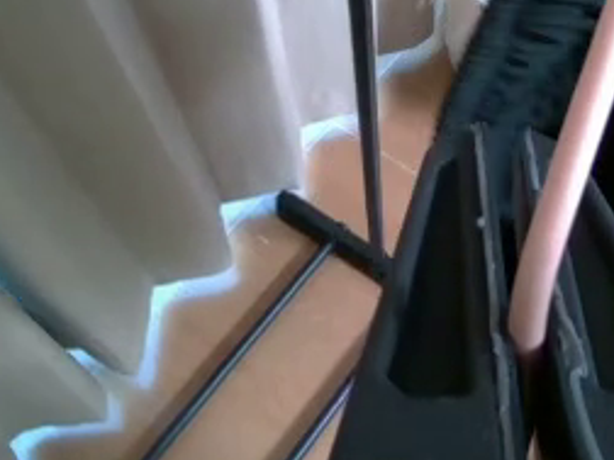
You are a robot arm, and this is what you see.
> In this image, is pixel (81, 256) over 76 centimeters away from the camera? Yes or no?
yes
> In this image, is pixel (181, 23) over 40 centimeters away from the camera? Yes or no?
yes
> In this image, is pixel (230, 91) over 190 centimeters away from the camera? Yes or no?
no
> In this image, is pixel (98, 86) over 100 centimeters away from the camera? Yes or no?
no
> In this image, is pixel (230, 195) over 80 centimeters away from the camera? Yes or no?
yes
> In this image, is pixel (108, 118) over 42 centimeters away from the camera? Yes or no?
yes
